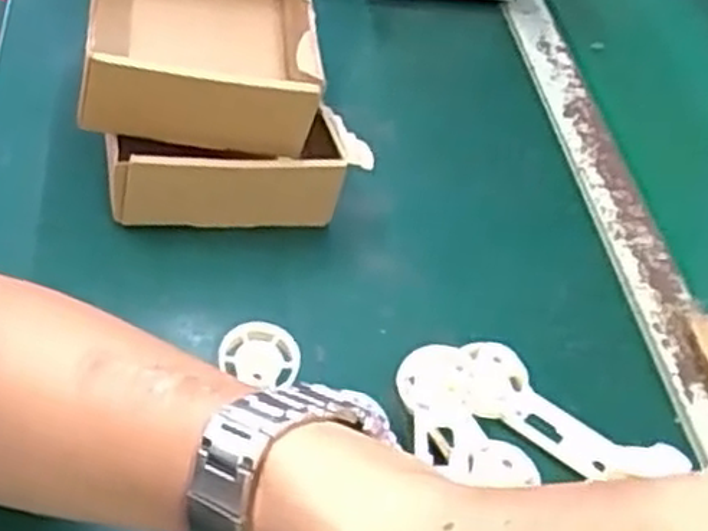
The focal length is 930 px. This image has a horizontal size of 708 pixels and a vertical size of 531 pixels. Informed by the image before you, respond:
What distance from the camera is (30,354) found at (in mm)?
325

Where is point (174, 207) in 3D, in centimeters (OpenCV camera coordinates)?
(-10.4, -3.4, 52.8)

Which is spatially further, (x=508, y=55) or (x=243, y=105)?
(x=508, y=55)

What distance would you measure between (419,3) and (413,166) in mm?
205

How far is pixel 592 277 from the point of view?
0.609 metres

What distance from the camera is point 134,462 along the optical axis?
29.7cm

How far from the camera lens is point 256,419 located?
282 millimetres

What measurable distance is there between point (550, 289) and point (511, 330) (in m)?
0.055

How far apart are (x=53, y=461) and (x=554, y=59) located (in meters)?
0.576

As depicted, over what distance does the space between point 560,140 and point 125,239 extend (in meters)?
0.336

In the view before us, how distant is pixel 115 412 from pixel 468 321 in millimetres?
275

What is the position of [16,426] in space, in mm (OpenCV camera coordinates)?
(-122, 58, 319)

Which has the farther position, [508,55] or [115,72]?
[508,55]

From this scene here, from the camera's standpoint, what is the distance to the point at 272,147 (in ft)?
1.768

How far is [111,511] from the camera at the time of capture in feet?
1.042

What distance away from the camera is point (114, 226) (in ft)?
1.760

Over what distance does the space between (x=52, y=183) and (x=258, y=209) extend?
12.8cm

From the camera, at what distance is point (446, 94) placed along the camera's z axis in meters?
0.720

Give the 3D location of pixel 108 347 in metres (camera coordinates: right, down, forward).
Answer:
(-0.088, 0.029, 0.322)

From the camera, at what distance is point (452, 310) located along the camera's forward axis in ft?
1.784
